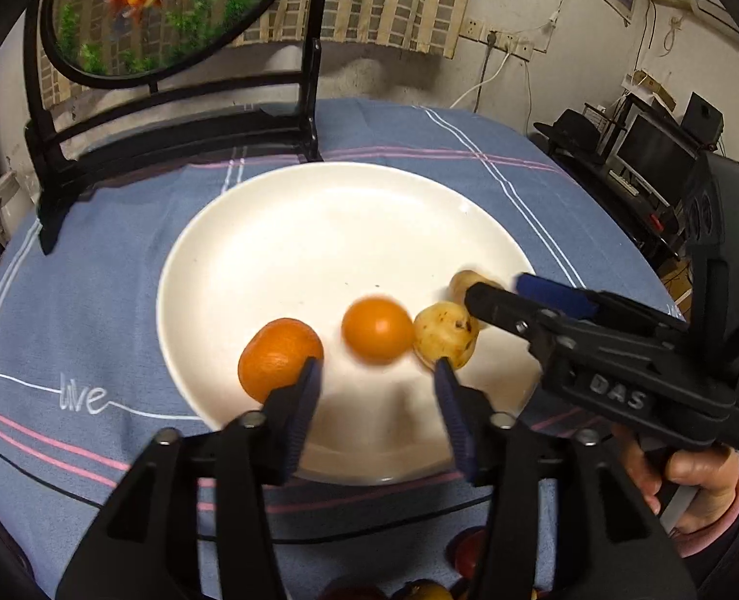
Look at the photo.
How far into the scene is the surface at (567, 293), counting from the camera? I'd say 0.152 meters.
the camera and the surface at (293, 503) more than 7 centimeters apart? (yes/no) Yes.
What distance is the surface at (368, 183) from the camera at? Roughly 0.255 meters.
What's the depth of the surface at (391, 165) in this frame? 0.308 meters from the camera.
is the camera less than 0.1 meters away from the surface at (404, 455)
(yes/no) No.
